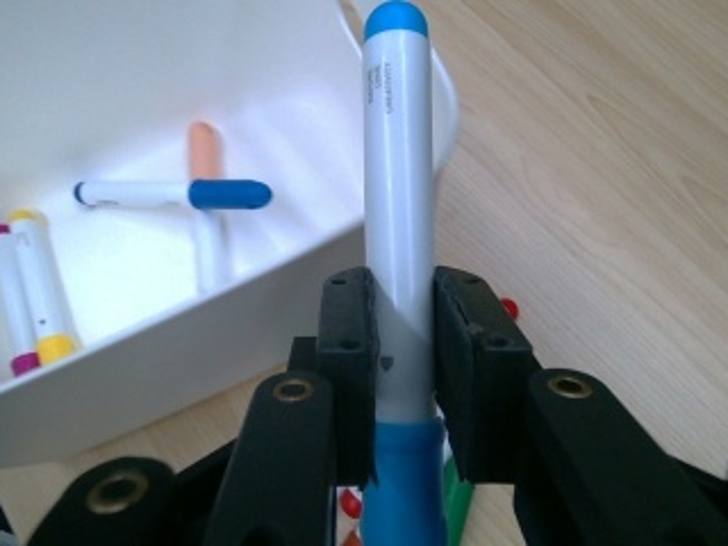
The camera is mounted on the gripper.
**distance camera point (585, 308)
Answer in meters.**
0.271

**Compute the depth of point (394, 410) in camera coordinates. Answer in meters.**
0.094

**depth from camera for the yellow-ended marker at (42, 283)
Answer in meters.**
0.276

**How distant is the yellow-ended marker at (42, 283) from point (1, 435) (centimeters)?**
13.2

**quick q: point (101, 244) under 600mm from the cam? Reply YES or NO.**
YES

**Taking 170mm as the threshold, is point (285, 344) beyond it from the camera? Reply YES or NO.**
YES

